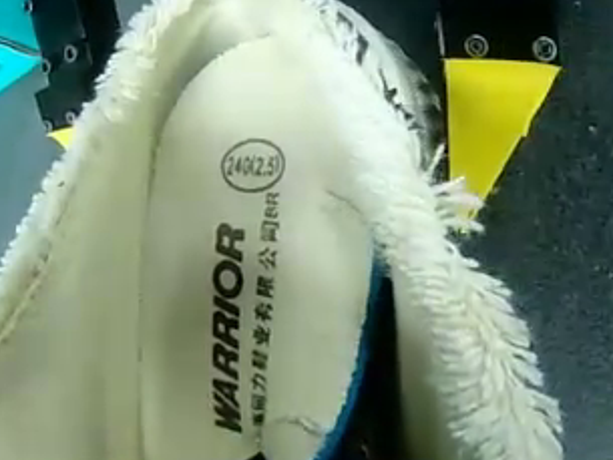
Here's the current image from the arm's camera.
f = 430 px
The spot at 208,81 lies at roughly 9.1 centimeters from the camera.
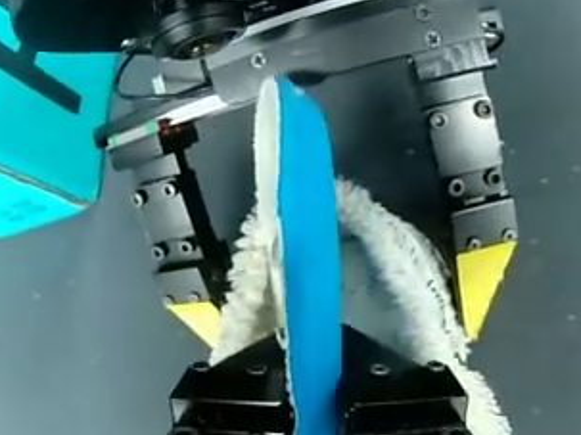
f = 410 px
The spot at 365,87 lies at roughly 17.8 centimeters from the camera.
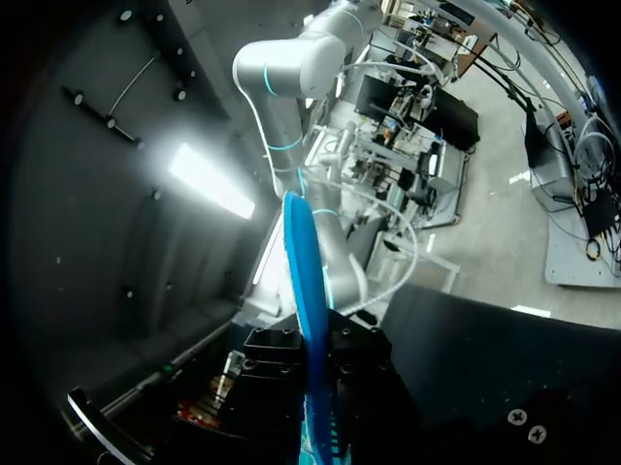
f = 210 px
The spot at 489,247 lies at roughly 96.8 centimeters from the camera.
